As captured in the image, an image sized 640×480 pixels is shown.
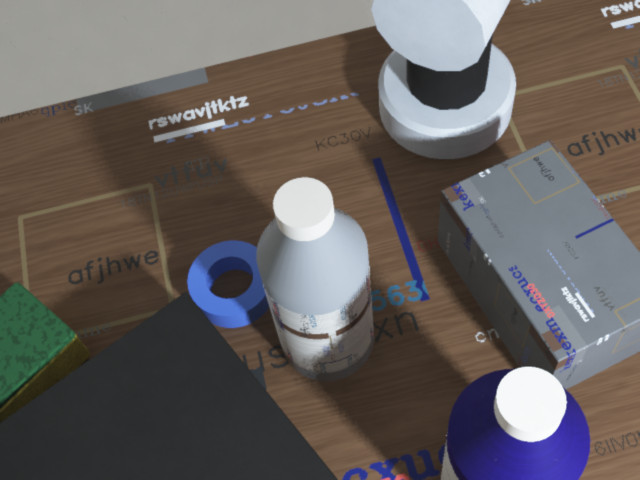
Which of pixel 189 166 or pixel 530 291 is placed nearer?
pixel 530 291

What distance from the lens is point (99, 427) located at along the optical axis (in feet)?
1.715

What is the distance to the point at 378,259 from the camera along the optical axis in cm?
62.0

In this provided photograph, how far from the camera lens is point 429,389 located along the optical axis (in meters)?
0.570

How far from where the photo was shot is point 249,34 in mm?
1942

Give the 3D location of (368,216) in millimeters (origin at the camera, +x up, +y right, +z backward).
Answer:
(17, 35, -638)

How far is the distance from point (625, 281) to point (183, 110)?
1.177ft

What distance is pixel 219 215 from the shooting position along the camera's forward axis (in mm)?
648

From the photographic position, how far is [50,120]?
705 millimetres

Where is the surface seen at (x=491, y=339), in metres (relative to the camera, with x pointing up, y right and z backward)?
(-0.065, 0.112, -0.583)

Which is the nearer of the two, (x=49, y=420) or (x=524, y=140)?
(x=49, y=420)

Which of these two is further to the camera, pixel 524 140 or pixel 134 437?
pixel 524 140

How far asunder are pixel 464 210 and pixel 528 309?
0.076 metres

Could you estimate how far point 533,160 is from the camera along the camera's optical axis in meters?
0.569

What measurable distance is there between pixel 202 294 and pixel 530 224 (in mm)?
218

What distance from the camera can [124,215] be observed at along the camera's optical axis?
655mm

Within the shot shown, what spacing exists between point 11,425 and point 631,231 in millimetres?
423

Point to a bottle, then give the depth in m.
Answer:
(516,429), 0.388 m
